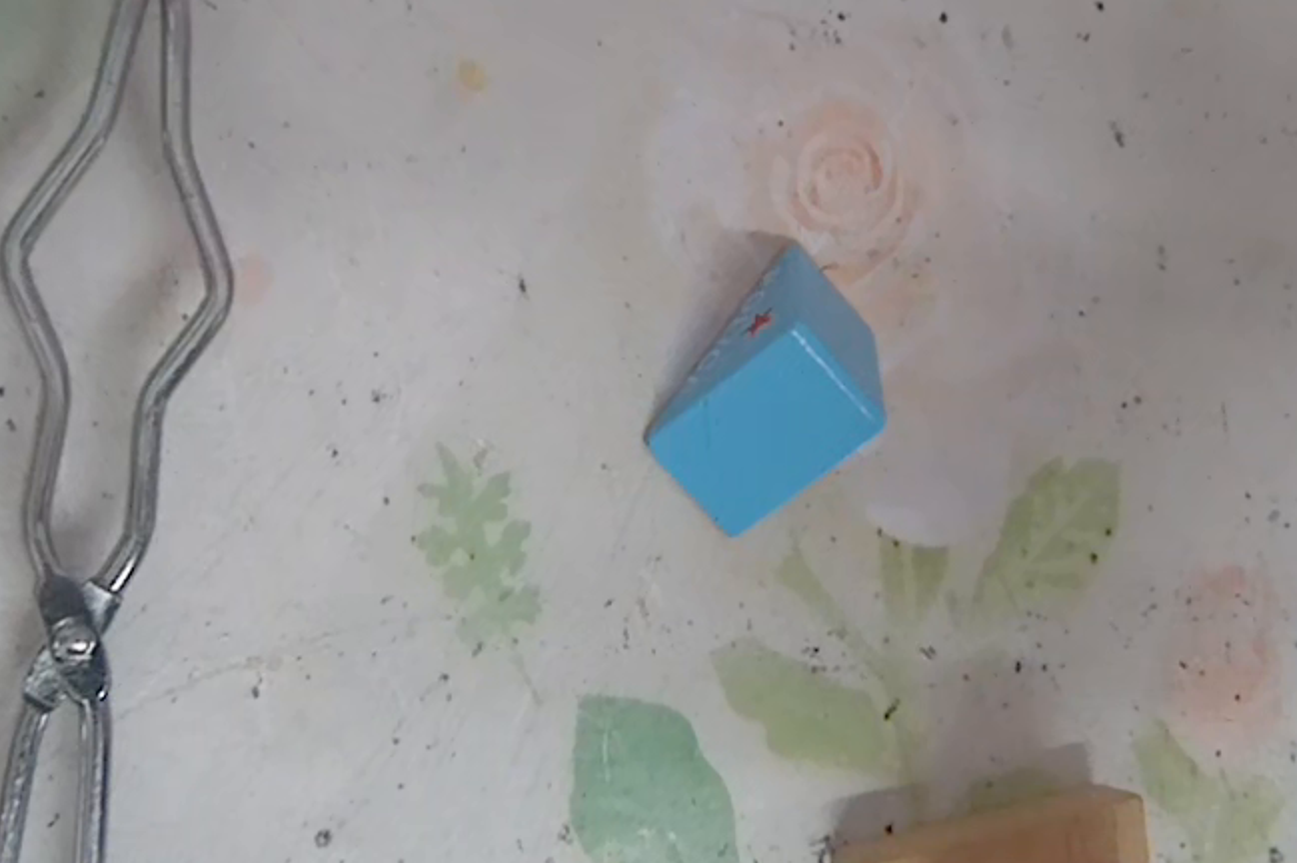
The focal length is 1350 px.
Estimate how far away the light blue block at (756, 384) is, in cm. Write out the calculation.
Actual size ≈ 3.2 cm
Opposite edges: (716, 340), (832, 467)
Apparent size = √((832 - 716)² + (467 - 340)²) = 172 px
Depth = focal length × actual size / apparent size = 1350 × 3.2 / 172 = 25.1 cm
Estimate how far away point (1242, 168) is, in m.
0.355
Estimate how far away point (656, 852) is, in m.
0.260
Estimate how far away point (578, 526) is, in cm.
25.9
